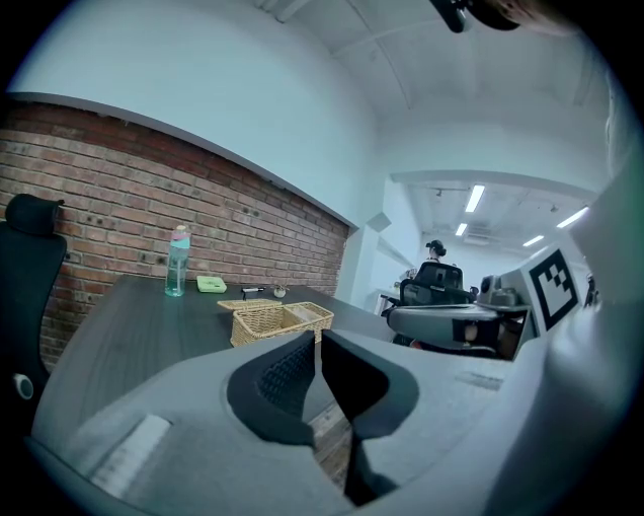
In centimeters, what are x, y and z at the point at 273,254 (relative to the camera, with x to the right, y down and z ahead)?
(-33.1, -2.0, 102.2)

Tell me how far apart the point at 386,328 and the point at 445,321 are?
698 millimetres

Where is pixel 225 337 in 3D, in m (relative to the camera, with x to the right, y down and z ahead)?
(-0.270, 0.223, 0.358)

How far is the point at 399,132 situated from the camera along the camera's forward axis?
1457mm

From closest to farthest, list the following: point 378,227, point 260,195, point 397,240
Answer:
point 260,195 → point 378,227 → point 397,240

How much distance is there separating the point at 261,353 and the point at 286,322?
1.425 ft

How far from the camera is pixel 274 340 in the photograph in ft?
0.30

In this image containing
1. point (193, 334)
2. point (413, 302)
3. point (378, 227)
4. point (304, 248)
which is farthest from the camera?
point (378, 227)

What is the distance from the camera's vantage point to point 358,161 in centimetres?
140.2

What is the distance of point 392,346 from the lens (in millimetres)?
79

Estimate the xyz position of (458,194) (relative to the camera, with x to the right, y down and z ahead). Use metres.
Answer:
(3.058, -1.418, 2.600)

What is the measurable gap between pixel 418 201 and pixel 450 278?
3.56m

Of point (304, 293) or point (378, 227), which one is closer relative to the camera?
point (304, 293)

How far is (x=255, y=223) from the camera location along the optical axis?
882 mm

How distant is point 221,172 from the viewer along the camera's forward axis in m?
0.66

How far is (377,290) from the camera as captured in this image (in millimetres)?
2328

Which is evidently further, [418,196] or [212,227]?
[418,196]

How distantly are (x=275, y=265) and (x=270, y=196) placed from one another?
471mm

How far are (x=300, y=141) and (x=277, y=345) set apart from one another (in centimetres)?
112.3

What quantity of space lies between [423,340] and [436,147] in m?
2.01

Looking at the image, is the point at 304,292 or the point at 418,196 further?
the point at 418,196

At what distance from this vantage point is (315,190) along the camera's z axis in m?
1.03

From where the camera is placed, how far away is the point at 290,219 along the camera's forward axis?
1.07 metres
